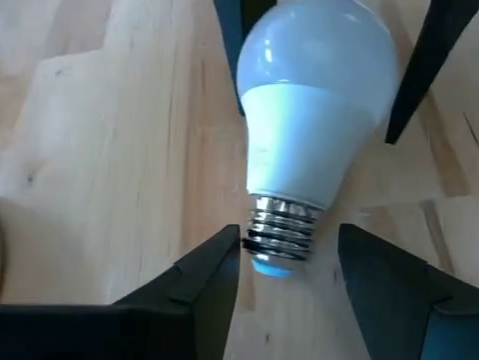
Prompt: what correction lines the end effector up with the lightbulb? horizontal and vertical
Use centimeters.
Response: right by 0.6 cm, up by 5.7 cm

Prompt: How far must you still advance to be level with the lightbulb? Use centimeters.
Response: 0.9 cm

